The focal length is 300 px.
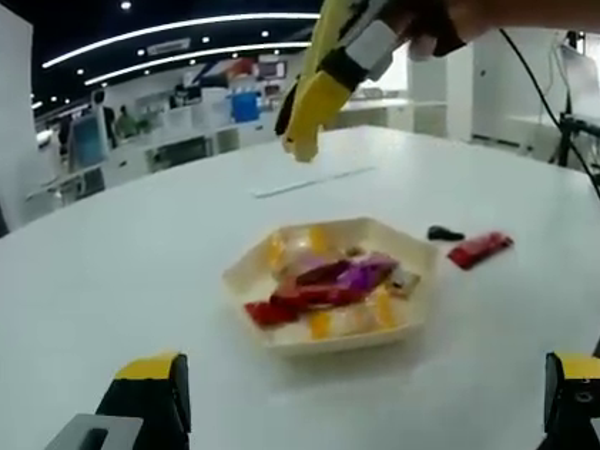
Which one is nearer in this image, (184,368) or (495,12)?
(184,368)

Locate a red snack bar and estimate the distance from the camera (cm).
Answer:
(305, 291), 26.1 cm

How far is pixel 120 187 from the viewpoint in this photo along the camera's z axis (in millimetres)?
949

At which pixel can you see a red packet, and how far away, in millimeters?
[476, 251], 303 millimeters

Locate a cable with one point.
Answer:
[583,164]

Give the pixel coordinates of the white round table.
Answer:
(84, 295)

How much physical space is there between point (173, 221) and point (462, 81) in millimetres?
4447

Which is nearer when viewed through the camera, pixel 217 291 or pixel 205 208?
pixel 217 291

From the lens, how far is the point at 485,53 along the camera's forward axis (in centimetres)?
372.5

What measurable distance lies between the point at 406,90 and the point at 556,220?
4744 mm

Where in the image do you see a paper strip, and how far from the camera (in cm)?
[312,181], 64.9 cm

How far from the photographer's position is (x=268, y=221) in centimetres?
49.3

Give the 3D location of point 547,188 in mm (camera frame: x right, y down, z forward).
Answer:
(511, -81, 471)

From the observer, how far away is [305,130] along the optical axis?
193mm

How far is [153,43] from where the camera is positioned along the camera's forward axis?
4.79m

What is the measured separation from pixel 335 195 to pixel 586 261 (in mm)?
437

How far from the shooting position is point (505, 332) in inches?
8.03

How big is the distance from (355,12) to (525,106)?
16.071ft

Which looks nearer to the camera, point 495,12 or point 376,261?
point 495,12

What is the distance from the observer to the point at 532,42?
2876 mm

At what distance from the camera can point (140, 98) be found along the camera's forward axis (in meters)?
5.61

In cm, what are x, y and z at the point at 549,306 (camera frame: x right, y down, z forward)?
(23.8, 8.3, 21.2)
